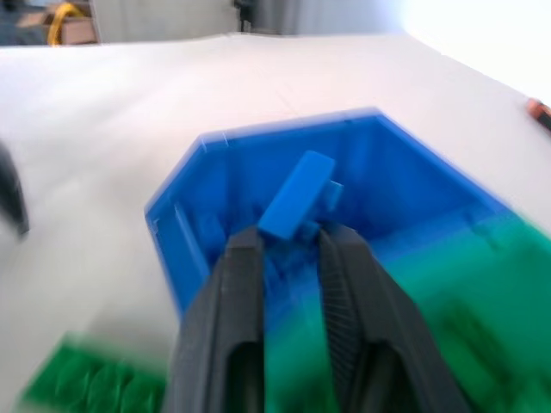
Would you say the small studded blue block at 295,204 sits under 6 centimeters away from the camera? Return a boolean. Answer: False
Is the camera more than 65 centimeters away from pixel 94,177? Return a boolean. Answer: False
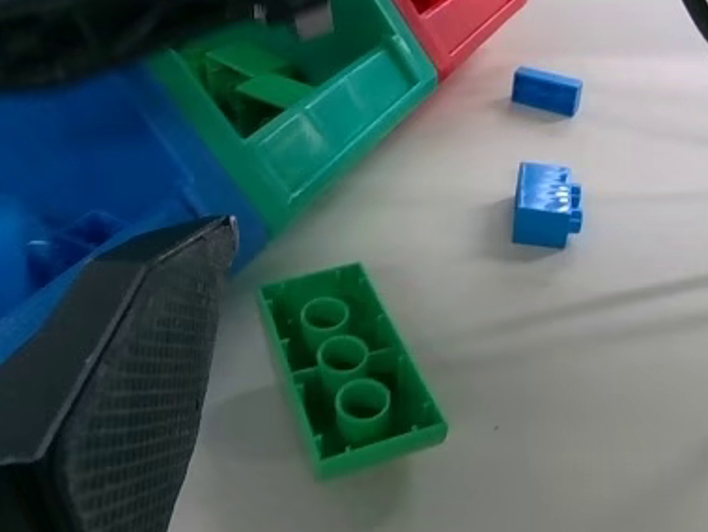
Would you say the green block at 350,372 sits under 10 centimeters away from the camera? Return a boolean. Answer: False
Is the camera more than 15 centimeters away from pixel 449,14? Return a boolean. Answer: True
